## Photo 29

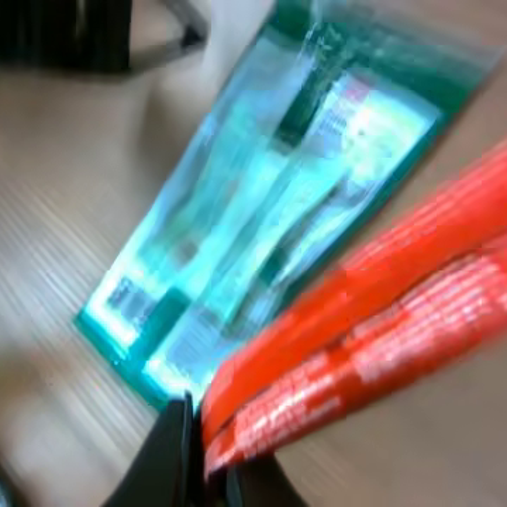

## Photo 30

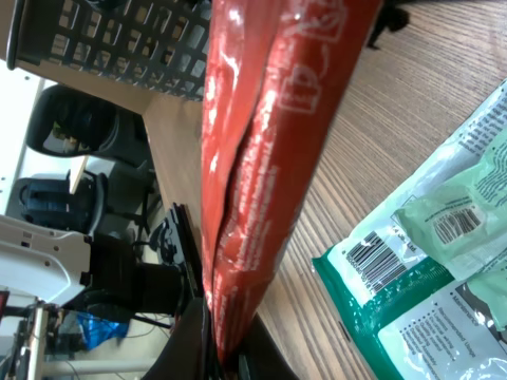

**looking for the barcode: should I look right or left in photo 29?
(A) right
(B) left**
B

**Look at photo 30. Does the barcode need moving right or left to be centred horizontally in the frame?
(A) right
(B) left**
B

